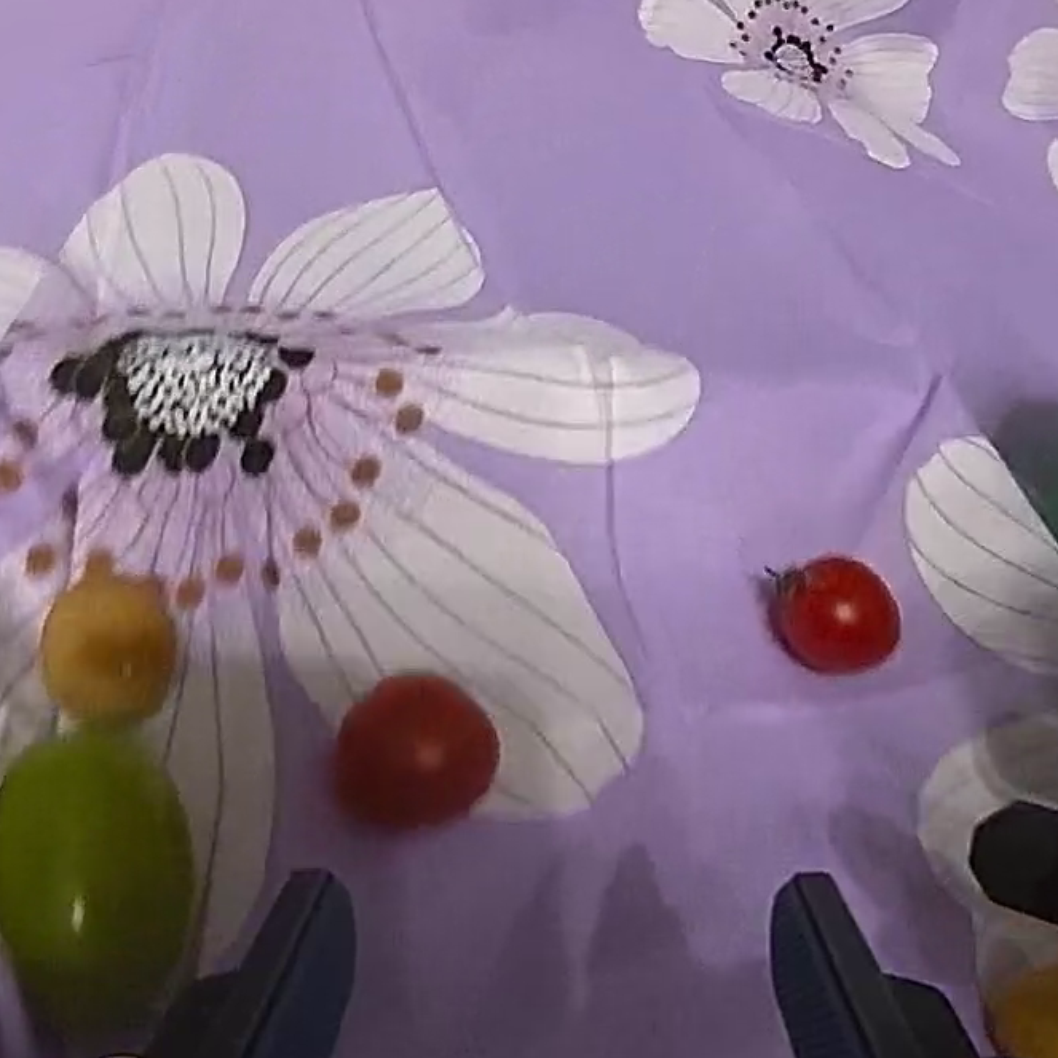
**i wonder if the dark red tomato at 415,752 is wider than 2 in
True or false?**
false

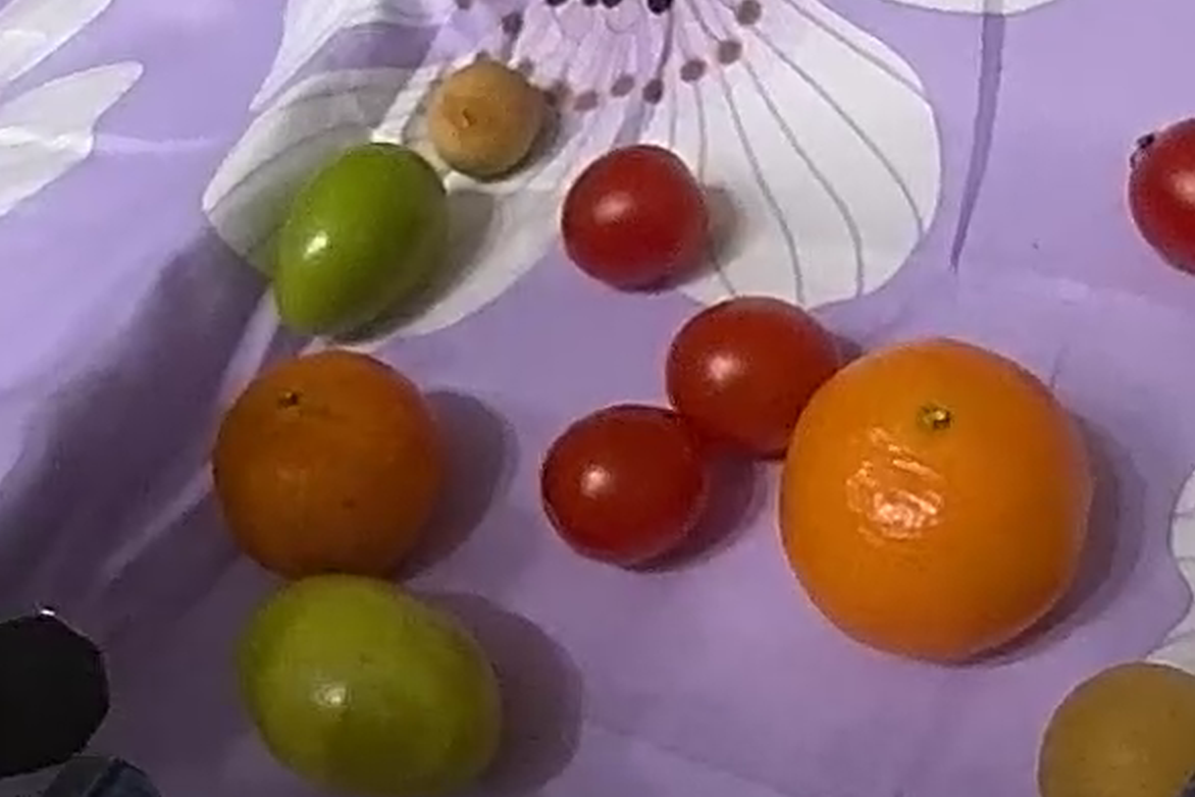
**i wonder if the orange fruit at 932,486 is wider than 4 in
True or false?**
false

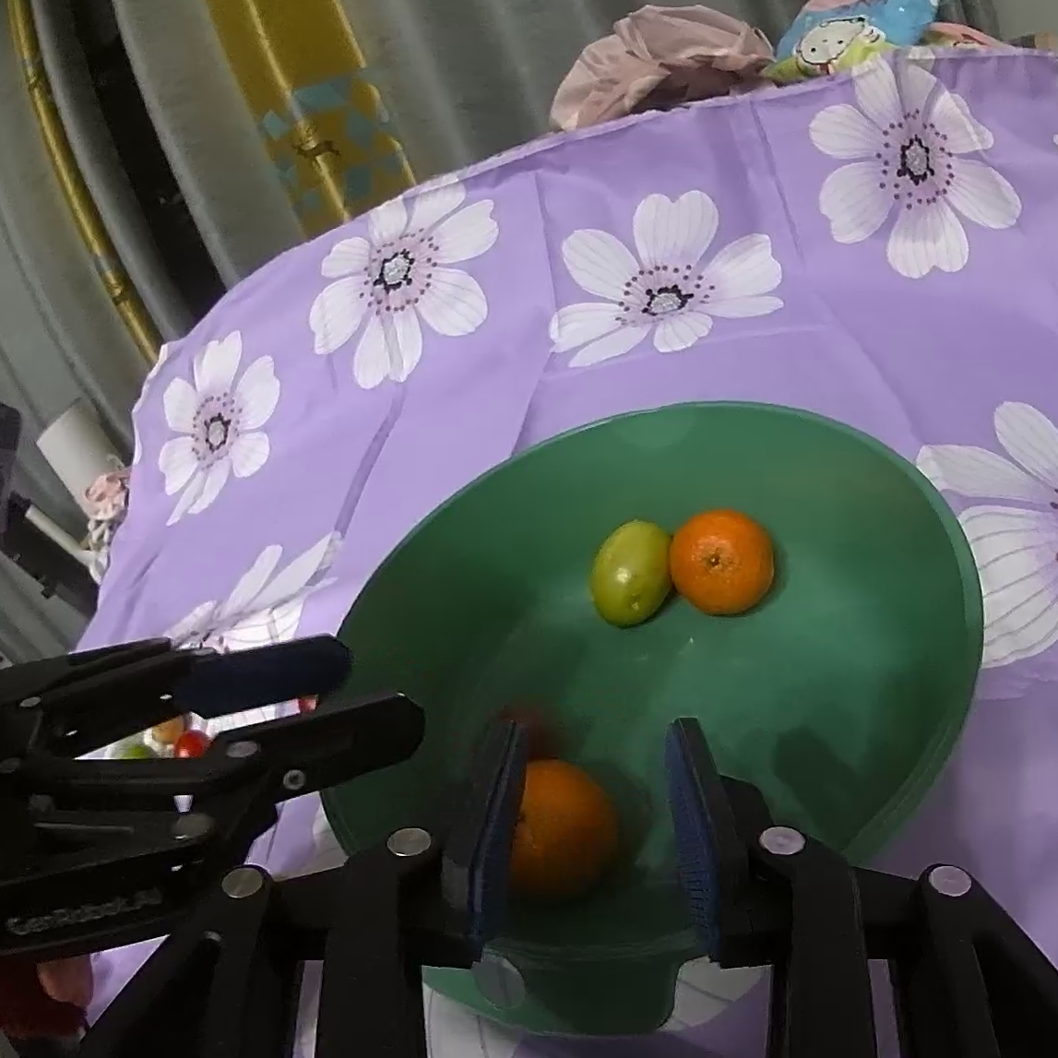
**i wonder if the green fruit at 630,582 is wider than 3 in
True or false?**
false

